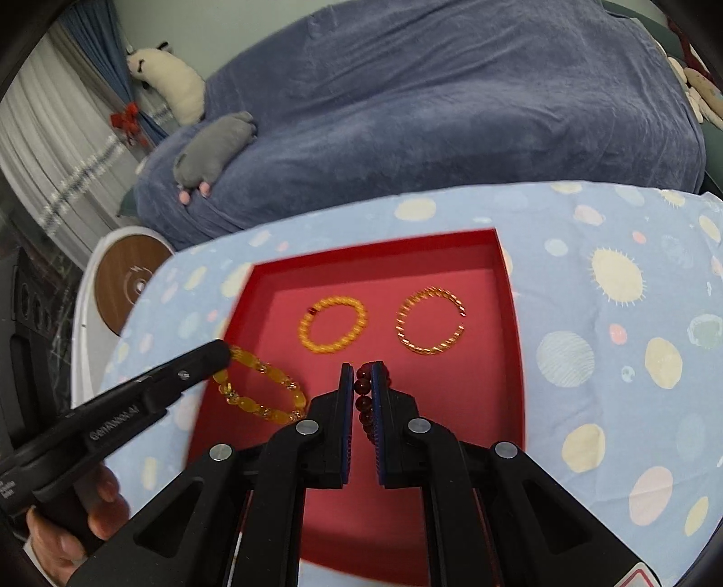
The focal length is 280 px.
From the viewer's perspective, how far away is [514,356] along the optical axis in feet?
0.499

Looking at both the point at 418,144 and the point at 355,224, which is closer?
the point at 355,224

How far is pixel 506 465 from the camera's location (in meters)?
0.055

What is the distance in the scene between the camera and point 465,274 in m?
0.236

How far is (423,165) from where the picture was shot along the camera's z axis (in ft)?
2.123

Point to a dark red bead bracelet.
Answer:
(364, 398)

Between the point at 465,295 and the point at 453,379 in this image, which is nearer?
the point at 453,379

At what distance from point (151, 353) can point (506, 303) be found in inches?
19.19

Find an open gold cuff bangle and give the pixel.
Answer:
(429, 321)

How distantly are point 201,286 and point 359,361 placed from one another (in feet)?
1.050

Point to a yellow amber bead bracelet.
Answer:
(262, 393)

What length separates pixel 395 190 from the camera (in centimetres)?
71.7

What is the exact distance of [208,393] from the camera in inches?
8.19

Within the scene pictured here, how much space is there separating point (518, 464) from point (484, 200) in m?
0.300

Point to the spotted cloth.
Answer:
[610,339]

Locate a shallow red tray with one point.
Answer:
[504,290]

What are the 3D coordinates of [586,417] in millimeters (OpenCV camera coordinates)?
(153, 78, 135)

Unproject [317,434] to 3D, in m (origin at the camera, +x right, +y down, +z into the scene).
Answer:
(-0.013, 0.036, 0.071)

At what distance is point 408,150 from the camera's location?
0.632 meters

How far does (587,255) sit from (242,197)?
93.7cm

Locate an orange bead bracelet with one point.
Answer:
(332, 325)

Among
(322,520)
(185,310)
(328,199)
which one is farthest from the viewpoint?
(328,199)

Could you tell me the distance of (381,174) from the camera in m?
0.691
